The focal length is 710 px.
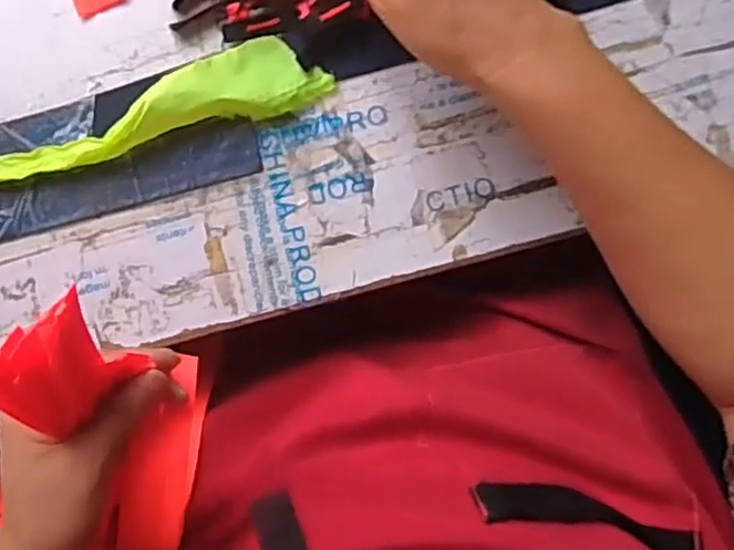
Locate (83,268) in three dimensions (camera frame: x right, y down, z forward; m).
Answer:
(-0.181, -0.005, 0.431)

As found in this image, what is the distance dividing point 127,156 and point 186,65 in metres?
0.07

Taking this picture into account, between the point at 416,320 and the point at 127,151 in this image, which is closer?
the point at 127,151

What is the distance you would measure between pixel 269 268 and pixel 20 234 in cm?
16.1

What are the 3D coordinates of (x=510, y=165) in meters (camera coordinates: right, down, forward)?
(0.083, -0.066, 0.464)

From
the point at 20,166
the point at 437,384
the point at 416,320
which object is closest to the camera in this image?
the point at 20,166

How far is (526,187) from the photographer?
0.47 metres

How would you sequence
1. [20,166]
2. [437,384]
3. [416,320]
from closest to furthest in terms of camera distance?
[20,166], [437,384], [416,320]

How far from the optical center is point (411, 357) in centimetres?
49.4

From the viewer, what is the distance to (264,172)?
1.470 ft

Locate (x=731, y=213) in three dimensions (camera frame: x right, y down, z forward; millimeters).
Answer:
(154, -27, 352)

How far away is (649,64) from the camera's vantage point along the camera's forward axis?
48.1 cm

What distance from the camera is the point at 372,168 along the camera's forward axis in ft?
1.50

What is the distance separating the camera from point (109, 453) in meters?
0.32

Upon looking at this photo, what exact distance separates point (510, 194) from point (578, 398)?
0.428 ft

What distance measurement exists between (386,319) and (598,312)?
0.465 feet

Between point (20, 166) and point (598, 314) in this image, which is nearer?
point (20, 166)

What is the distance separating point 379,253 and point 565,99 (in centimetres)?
14.4

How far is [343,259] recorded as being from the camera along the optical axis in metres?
0.45

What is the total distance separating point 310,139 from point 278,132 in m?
0.02

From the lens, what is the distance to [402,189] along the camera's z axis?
0.46 m

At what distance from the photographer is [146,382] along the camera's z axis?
33.6 centimetres

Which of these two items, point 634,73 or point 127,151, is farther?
point 634,73
